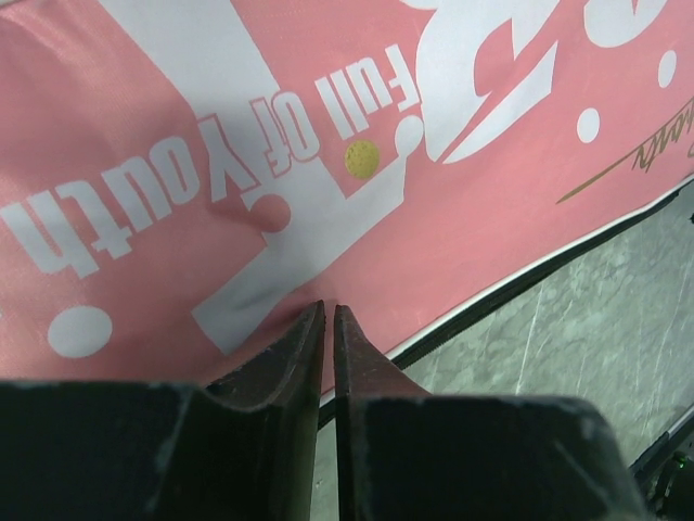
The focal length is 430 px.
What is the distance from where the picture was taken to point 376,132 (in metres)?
0.14

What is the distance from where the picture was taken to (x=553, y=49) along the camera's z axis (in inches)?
6.79

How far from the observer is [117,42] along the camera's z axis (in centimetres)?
9.5

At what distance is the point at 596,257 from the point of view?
28.3 centimetres

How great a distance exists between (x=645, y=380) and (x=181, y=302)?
0.41 metres

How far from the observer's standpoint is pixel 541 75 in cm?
17.4

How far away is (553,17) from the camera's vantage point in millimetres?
165

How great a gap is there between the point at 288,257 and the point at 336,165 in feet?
0.10

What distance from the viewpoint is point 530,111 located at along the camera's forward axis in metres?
0.18

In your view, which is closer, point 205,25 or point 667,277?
point 205,25

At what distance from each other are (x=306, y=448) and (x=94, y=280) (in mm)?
61

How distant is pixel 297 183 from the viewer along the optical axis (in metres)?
0.12

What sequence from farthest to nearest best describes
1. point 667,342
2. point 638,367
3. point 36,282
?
point 667,342
point 638,367
point 36,282

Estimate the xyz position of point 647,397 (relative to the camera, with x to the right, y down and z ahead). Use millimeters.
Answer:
(274, 122, 380)

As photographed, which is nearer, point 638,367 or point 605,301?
point 605,301

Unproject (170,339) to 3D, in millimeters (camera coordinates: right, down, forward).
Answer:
(-47, 20, 113)

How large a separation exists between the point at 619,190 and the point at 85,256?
0.822 ft

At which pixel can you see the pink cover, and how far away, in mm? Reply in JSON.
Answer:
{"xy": [325, 141], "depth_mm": 126}
